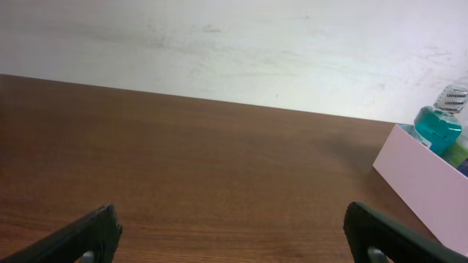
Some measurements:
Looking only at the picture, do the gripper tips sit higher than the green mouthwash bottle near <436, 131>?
no

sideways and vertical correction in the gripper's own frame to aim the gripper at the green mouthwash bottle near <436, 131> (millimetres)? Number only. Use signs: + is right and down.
299, 81

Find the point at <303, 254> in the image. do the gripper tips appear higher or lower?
higher

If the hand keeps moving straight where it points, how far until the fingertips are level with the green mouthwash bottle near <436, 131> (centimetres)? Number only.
24.2

